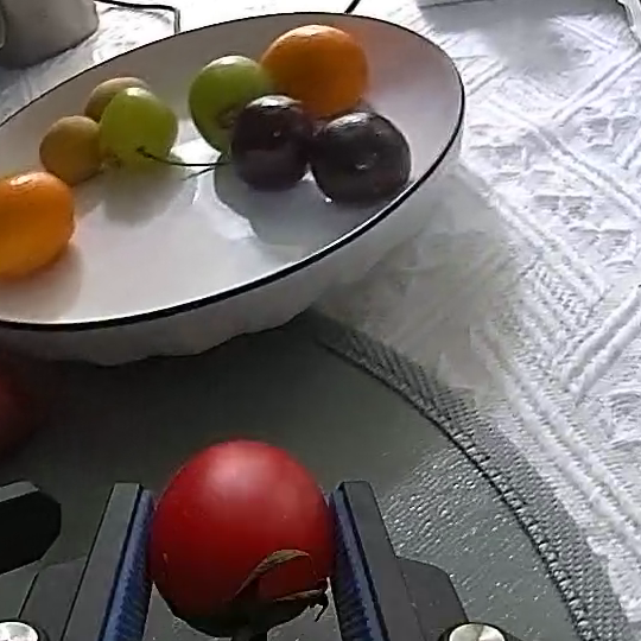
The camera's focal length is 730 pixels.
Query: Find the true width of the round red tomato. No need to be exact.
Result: To fit around the round red tomato, the fingers should spread 3 centimetres.
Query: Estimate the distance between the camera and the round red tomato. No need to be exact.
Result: The round red tomato is at a depth of 10 centimetres.
